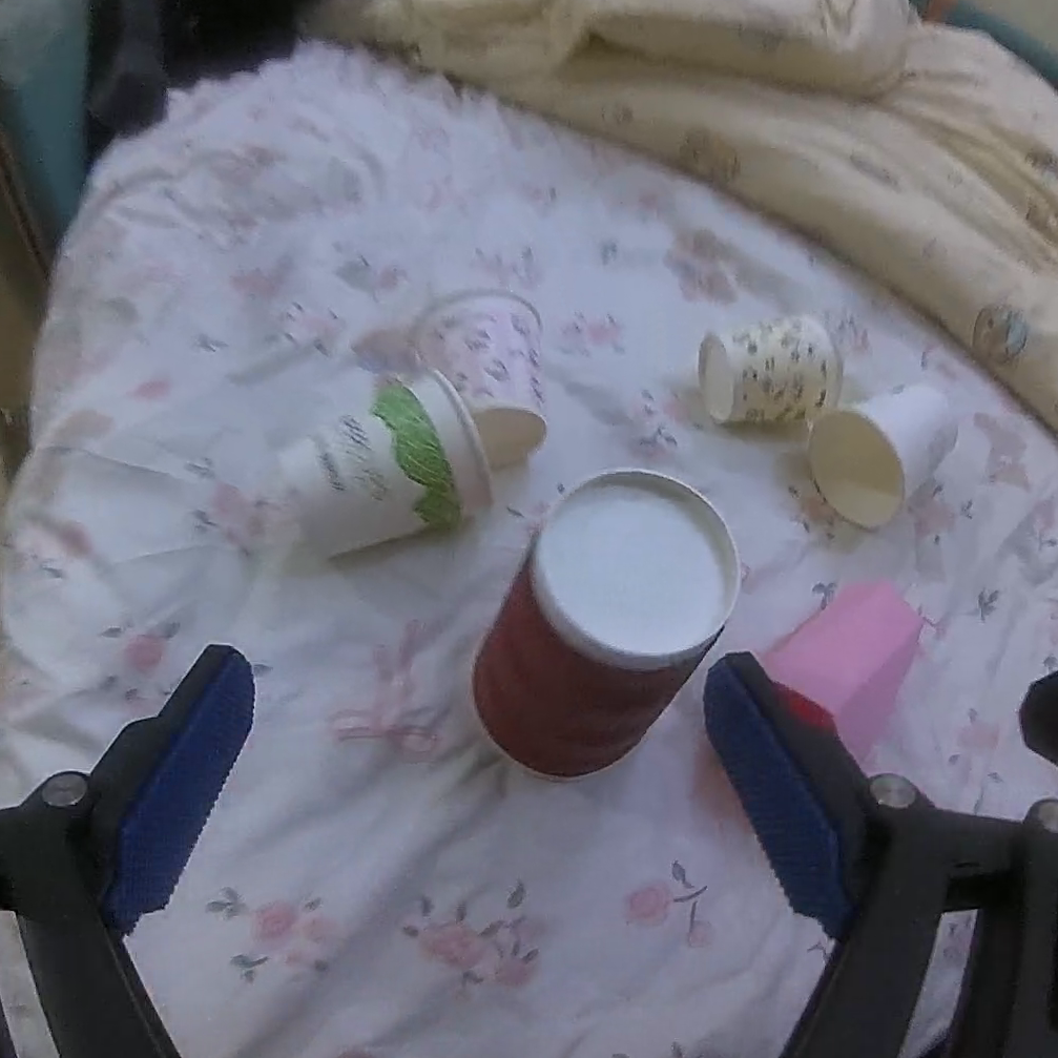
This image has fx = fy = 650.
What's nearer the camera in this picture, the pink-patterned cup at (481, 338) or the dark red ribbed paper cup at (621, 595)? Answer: the dark red ribbed paper cup
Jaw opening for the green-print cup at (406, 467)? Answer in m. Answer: 0.058 m
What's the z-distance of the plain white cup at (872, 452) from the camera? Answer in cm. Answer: 29.9 cm
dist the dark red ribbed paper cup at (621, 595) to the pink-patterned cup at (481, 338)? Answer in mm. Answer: 179 mm
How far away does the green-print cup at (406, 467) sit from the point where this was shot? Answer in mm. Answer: 268 mm
